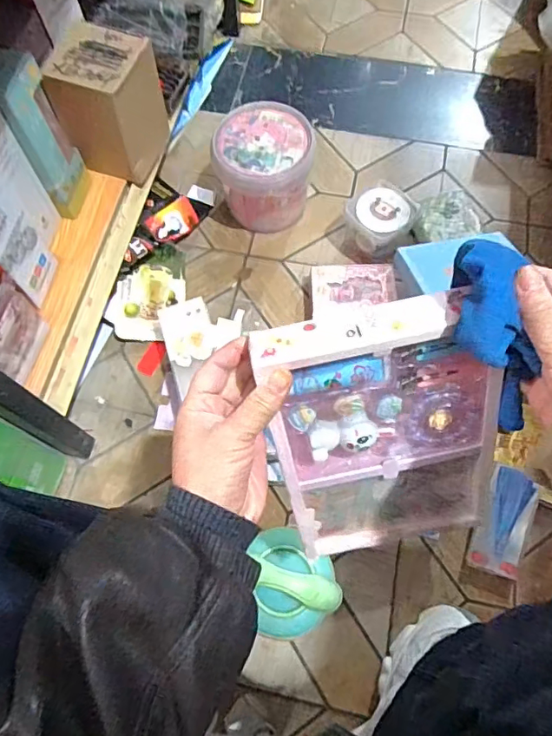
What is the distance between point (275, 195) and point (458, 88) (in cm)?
46.9

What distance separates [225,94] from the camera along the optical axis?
3.156ft

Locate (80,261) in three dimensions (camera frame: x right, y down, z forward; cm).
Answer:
(-26.6, -14.4, 70.1)

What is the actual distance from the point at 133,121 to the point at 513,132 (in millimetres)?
659

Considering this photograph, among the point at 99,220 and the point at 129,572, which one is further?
the point at 99,220

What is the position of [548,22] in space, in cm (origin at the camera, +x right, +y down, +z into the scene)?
(44.2, -56.1, 83.7)

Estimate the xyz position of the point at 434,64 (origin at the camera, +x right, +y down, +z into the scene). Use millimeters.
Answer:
(300, -574, 976)

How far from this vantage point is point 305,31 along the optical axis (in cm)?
101.2

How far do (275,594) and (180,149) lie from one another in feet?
2.46

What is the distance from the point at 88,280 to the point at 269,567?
1.428ft

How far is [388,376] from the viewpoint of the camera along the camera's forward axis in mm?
363

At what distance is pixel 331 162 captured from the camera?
0.90m

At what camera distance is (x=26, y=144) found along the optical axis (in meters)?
0.60

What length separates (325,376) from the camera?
1.158 feet

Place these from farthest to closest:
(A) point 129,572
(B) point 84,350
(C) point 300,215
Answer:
(C) point 300,215 → (B) point 84,350 → (A) point 129,572

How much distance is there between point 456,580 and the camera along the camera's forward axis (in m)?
0.65

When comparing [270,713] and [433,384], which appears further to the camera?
[270,713]

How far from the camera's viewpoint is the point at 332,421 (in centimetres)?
39.5

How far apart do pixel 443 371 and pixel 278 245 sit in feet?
1.74

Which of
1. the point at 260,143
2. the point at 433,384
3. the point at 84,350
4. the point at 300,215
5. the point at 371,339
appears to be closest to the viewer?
the point at 371,339

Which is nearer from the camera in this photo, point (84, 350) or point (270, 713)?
point (270, 713)

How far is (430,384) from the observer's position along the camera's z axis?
370mm

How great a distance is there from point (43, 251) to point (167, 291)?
20.0cm
